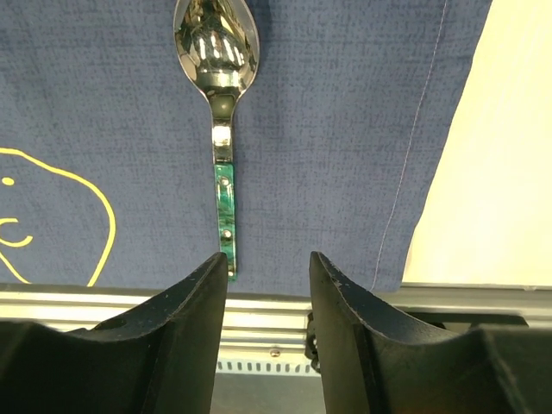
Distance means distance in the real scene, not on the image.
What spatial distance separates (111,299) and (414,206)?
0.274 metres

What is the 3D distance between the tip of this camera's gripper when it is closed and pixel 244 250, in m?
0.118

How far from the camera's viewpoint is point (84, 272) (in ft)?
0.940

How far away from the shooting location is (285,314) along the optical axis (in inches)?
12.38

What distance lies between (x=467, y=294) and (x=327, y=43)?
24.6 cm

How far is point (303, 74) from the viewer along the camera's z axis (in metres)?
0.181

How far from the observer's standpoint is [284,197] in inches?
9.14

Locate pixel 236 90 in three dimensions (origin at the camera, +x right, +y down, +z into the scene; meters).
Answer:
(-0.021, -0.064, 0.182)

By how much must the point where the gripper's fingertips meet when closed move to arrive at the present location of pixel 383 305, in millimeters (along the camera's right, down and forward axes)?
(32, 5, -61)

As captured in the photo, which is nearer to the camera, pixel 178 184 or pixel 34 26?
pixel 34 26

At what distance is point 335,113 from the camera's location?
0.637 feet

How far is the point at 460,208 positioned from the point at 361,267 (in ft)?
0.277

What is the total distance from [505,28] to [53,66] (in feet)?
0.776

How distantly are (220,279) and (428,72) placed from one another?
15.1cm

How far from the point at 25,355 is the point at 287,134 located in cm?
18.4

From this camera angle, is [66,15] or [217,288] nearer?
[217,288]

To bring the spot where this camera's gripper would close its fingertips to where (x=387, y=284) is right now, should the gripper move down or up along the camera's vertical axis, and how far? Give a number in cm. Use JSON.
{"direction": "down", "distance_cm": 4.1}

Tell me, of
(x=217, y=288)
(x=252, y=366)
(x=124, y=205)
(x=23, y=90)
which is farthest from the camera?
(x=252, y=366)

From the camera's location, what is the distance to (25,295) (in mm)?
311

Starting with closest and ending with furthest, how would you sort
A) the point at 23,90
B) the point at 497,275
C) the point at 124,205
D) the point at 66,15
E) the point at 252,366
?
1. the point at 66,15
2. the point at 23,90
3. the point at 124,205
4. the point at 497,275
5. the point at 252,366

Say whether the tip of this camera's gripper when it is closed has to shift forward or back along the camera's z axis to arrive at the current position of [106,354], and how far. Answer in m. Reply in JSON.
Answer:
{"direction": "back", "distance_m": 0.106}

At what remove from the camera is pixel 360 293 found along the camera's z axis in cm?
9.6

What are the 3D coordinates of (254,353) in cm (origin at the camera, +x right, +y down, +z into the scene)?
(-2.2, 15.1, 35.4)

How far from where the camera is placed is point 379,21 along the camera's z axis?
16.3 centimetres

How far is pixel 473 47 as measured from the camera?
169 millimetres

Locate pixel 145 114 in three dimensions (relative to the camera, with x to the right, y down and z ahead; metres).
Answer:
(-0.077, -0.056, 0.198)

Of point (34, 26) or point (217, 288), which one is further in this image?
point (34, 26)
